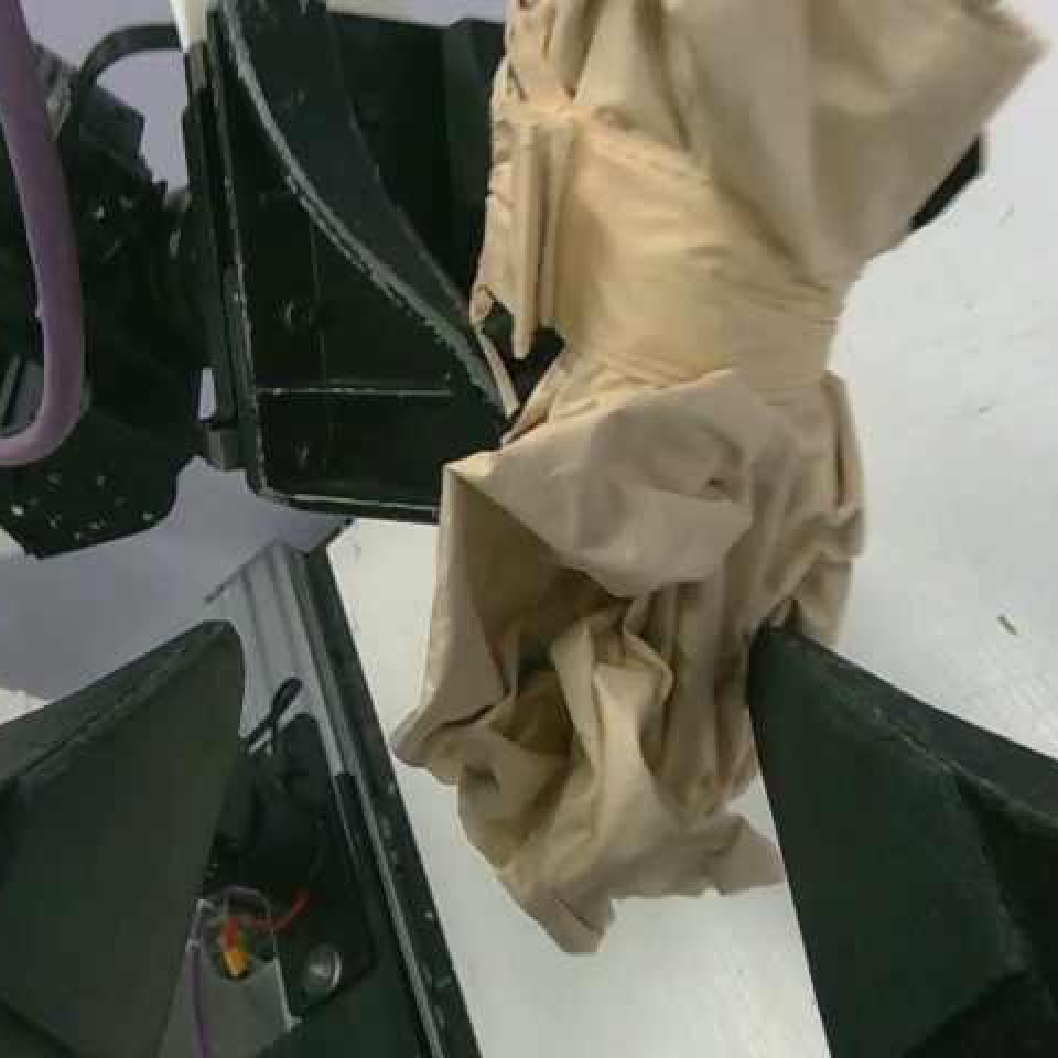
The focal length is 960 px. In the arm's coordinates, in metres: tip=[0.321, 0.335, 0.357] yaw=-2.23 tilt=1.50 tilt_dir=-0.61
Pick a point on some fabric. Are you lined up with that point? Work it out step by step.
Fabric: at (730, 133)
Going straight down, the gripper lands at: (997, 979)
Error right in the picture ≈ 0.062 m (measured parallel to the ground, though from here the point appears left of the landing spot)
Error up in the picture ≈ 0.031 m
Picture right, in the arm's axes = (cos(yaw), sin(yaw)) = (cos(-2.23), sin(-2.23)) = (-0.612, -0.790)
Picture up, in the arm's axes = (-sin(yaw), cos(yaw)) = (0.790, -0.612)
Move = error right * picture right + error up * picture up = 0.062 * (-0.612, -0.790) + 0.031 * (0.790, -0.612) = (-0.013, -0.068) m
Target = tip + move = (0.321, 0.335) + (-0.013, -0.068) = (0.308, 0.267) m
Length of the move = sqrt((-0.013)^2 + (-0.068)^2) = 0.069 m
Lined up (within 0.02 m)? 0.069 >= 0.02, so no
